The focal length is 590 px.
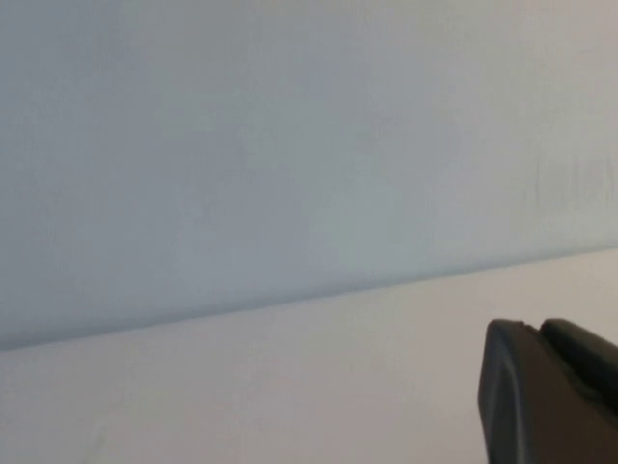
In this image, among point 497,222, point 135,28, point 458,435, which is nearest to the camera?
point 458,435

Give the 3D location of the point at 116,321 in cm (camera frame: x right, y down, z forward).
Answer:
(-22.3, 9.6, 67.4)

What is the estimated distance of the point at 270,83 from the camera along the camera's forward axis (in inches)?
23.85

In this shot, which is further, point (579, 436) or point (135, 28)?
point (135, 28)

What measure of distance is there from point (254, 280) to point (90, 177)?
209 millimetres

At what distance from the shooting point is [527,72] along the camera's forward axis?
2.098ft

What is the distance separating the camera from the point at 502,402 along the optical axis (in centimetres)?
10.3

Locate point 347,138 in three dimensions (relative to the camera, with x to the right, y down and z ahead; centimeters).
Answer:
(3.9, -10.7, 63.6)

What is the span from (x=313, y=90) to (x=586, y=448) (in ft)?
1.873

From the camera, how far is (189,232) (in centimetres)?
64.9

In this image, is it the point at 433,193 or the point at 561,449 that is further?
the point at 433,193

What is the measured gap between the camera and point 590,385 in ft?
0.294

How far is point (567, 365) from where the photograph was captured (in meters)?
0.095

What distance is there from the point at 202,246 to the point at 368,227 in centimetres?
19.0

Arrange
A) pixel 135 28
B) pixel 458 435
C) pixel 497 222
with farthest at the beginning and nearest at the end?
pixel 497 222, pixel 135 28, pixel 458 435

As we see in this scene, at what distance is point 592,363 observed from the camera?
95 mm

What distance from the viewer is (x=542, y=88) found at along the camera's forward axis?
648mm

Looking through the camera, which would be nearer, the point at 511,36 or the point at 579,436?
the point at 579,436

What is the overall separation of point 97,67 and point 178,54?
79 millimetres

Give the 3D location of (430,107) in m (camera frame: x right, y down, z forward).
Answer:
(0.129, -0.141, 0.638)

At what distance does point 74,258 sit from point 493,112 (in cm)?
48.4

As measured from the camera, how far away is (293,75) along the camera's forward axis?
60.6 centimetres

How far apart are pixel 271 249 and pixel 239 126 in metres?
0.145
